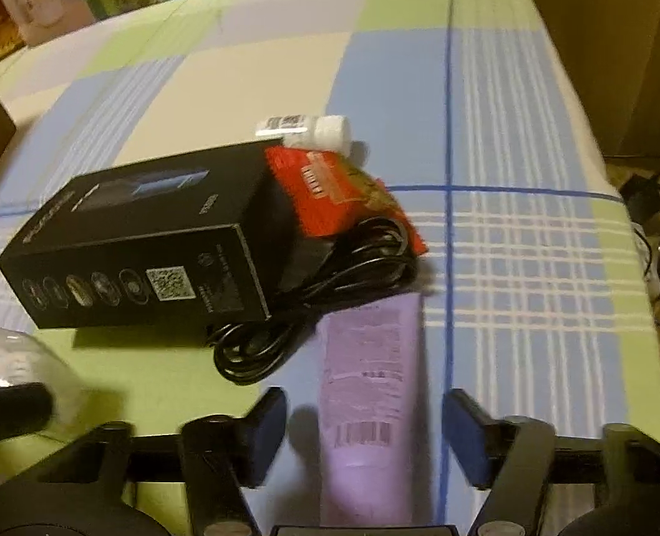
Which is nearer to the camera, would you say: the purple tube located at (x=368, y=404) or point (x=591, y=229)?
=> Pretty sure it's the purple tube located at (x=368, y=404).
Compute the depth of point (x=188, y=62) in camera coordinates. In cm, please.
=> 35.7 centimeters or so.
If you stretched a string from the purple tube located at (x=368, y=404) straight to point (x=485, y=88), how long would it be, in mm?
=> About 216 millimeters, straight-line.
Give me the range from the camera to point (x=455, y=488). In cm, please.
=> Around 15.0 centimeters.
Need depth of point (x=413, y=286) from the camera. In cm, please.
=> Close to 20.0 centimeters.
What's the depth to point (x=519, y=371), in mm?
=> I'd estimate 170 millimeters.
